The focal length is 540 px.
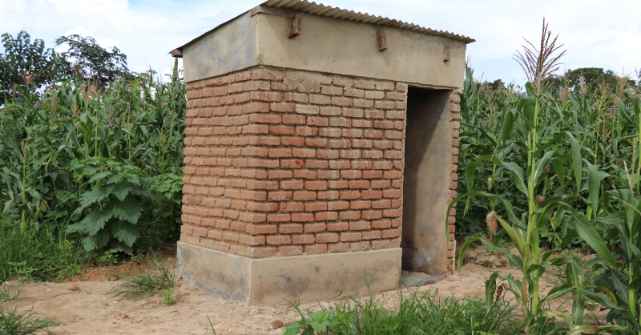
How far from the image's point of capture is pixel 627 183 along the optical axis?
4.58m

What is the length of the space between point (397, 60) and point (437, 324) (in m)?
3.22

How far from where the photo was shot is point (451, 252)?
272 inches

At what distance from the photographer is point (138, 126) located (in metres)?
8.23

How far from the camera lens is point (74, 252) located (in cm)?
726

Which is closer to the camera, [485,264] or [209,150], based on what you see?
[209,150]

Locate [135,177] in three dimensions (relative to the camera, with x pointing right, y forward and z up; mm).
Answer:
(-2346, 6875, -127)

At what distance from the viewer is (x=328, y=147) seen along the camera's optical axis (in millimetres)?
5785

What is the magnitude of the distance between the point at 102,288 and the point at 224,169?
213cm

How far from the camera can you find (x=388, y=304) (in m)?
5.52

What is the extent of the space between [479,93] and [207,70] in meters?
5.30

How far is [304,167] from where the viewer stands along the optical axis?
5.64 m

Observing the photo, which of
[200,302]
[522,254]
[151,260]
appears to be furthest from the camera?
[151,260]

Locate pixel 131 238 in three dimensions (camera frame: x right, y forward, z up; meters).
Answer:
(-2.44, 7.00, -0.91)

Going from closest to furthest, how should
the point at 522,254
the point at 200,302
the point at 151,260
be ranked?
the point at 522,254, the point at 200,302, the point at 151,260

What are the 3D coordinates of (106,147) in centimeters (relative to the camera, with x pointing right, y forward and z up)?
(-296, 751, 27)

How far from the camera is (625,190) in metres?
4.07

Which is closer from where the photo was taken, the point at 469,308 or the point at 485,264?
the point at 469,308

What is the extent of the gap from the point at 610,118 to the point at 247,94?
5450mm

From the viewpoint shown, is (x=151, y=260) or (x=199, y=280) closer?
(x=199, y=280)

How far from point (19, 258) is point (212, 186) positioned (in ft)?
9.30

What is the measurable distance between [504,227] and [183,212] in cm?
388

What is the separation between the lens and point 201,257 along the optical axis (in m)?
6.14
